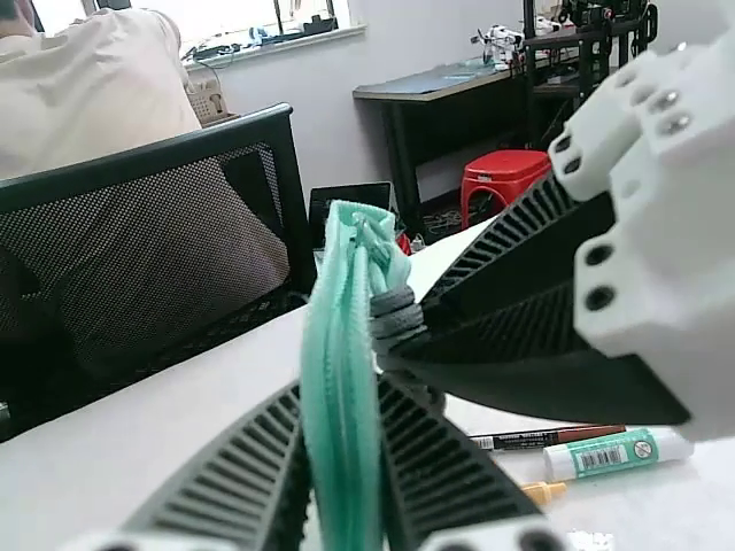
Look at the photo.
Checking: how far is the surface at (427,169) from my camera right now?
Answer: 2.462 m
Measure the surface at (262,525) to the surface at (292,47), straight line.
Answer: 2.396 m
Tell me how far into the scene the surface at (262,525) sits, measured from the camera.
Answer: 0.086 m
